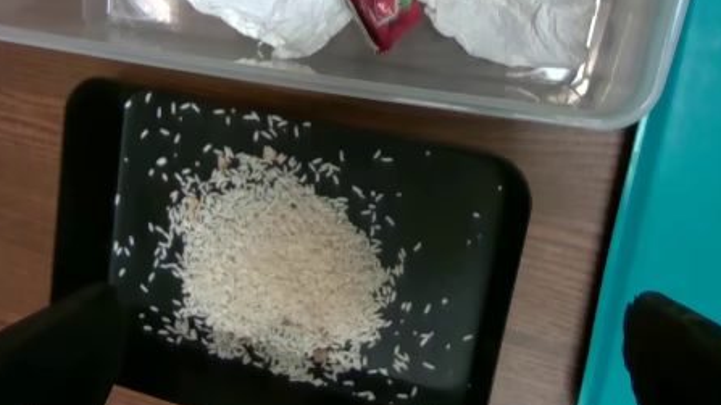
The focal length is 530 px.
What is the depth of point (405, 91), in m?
0.21
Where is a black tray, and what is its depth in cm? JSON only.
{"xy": [452, 183], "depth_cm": 30.2}
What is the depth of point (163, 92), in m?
0.33
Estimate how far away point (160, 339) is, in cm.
35.4
